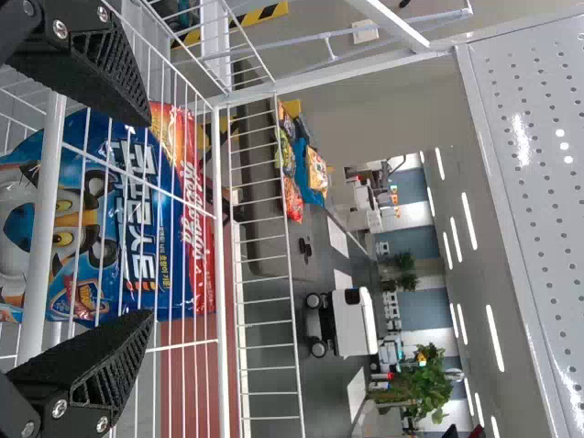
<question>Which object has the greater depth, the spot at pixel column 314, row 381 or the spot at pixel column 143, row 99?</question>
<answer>The spot at pixel column 314, row 381</answer>
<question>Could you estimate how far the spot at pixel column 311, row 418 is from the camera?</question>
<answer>Approx. 3.55 meters</answer>
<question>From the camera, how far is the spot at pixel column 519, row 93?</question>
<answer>Approx. 0.41 meters</answer>
